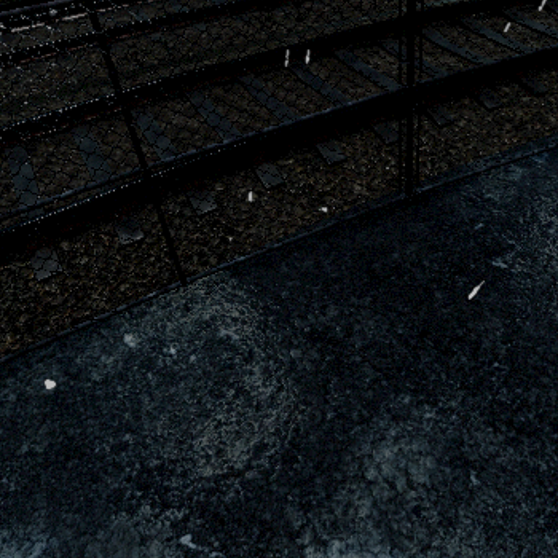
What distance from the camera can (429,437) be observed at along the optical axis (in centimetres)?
287

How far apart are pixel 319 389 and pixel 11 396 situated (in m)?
1.93

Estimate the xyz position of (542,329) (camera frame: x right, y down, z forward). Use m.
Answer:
(1.67, 0.30, 3.21)

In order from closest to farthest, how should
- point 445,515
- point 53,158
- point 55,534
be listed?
point 445,515 → point 55,534 → point 53,158

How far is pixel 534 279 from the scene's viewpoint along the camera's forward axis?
3495 mm

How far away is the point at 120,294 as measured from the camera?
3.94 meters

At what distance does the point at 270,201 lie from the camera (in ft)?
14.6

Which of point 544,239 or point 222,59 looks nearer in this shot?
point 544,239

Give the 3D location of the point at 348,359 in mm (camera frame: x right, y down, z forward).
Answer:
(442, 471, 3288)

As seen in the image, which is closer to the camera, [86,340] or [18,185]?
[86,340]

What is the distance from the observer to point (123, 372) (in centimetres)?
349

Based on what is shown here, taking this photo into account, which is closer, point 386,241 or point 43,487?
point 43,487

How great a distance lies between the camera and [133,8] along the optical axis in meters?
9.37

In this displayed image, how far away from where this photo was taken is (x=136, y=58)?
22.6 feet

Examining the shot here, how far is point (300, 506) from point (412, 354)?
1.07 m

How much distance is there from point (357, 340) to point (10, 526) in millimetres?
2073

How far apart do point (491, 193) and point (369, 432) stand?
7.89 ft

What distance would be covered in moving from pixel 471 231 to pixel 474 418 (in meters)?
1.58

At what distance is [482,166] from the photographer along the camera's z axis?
14.8 ft

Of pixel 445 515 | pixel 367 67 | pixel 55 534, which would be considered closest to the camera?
pixel 445 515

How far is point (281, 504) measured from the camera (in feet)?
9.09

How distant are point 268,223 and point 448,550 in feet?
8.45

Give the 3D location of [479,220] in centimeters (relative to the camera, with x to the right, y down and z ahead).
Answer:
(162, -48, 400)
